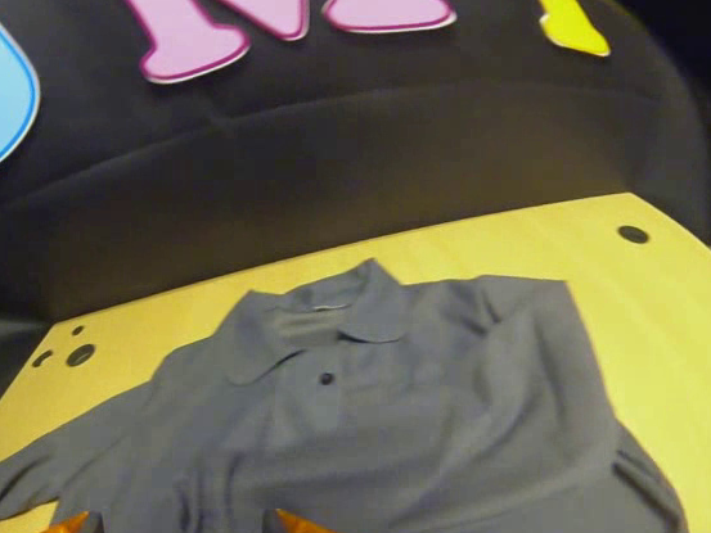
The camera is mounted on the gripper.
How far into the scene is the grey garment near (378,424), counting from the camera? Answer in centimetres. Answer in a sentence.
It's roughly 30.8 cm from the lens.
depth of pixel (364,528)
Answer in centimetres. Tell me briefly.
Roughly 21.9 cm from the viewpoint.
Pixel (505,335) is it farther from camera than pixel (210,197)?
No
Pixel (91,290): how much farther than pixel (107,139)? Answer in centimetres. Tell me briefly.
About 14.3 cm further away.
